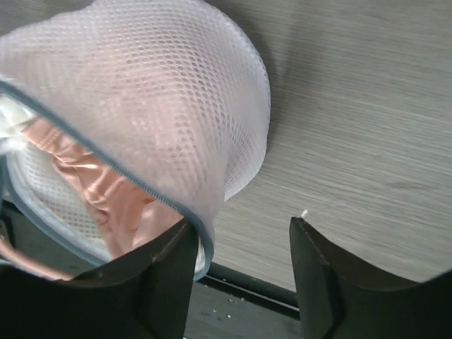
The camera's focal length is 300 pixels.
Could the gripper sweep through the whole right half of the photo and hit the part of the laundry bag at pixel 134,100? no
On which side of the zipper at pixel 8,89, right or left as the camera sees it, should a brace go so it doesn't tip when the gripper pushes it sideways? left
